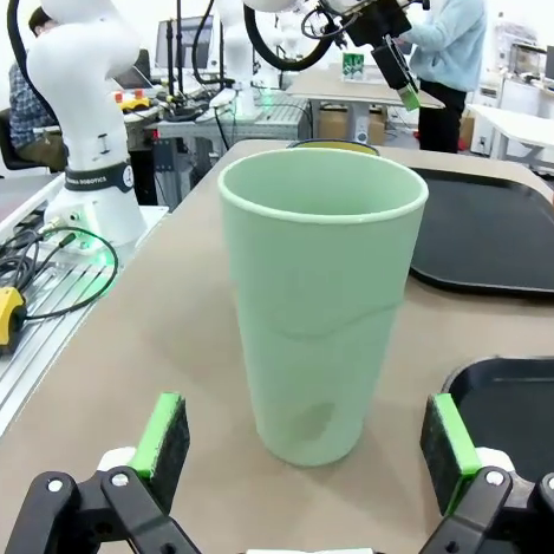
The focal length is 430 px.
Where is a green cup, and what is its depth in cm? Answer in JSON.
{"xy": [321, 223], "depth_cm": 13.7}
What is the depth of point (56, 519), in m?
0.07
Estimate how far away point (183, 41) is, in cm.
222.7
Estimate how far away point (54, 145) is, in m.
1.89
